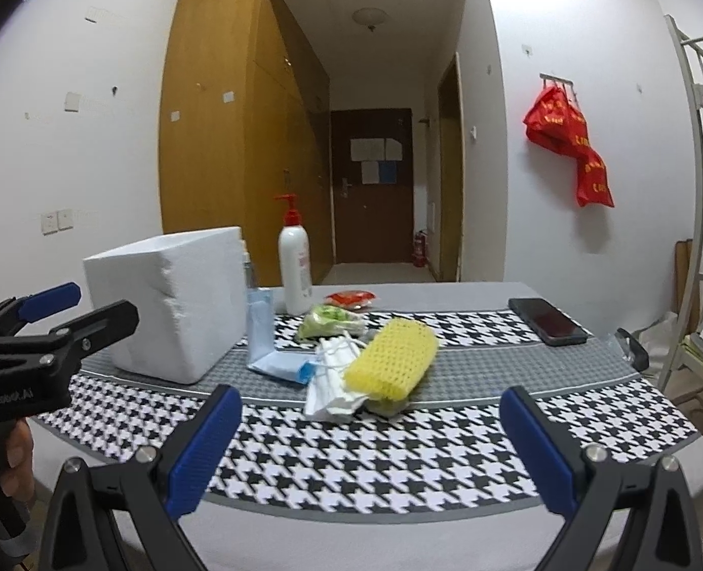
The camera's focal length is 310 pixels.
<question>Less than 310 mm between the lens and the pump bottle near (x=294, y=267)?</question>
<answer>Nope.</answer>
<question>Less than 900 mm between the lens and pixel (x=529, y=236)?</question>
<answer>Nope.</answer>
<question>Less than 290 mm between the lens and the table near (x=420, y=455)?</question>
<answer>Yep.</answer>
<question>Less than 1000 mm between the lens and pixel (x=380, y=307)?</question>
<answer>Yep.</answer>
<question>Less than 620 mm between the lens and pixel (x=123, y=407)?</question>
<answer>Yep.</answer>
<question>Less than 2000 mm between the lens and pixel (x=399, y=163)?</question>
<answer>Nope.</answer>
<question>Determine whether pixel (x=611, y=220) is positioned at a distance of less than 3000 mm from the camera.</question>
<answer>Yep.</answer>
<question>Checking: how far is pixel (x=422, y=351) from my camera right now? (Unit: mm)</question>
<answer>298</answer>
